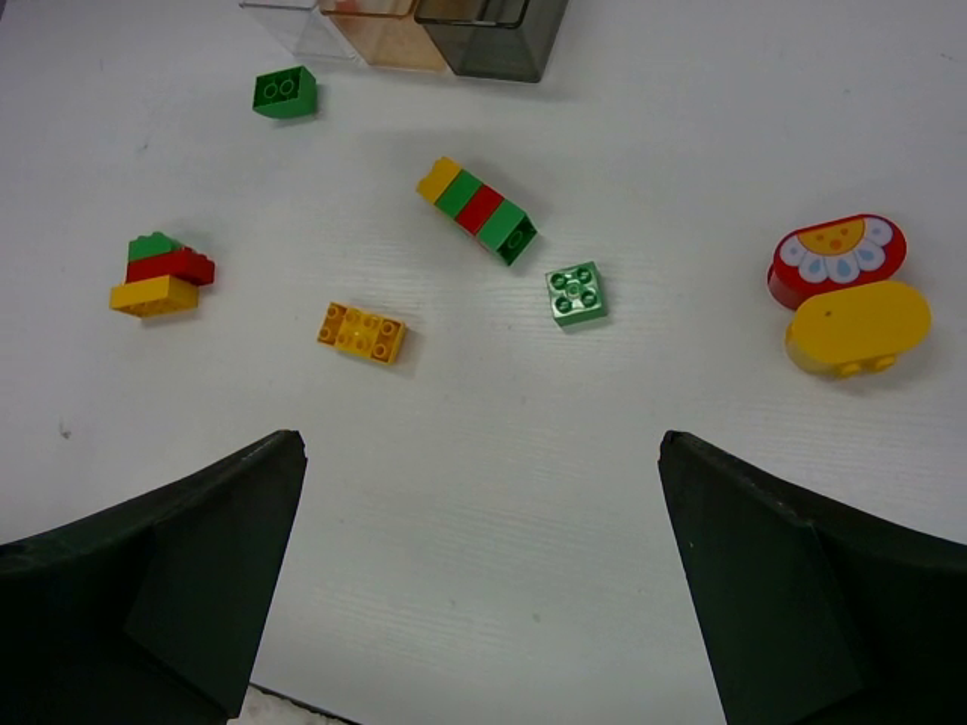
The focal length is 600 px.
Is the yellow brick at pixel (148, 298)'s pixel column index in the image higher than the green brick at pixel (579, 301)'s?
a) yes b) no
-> b
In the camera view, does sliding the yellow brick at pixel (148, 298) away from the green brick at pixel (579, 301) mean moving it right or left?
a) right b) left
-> b
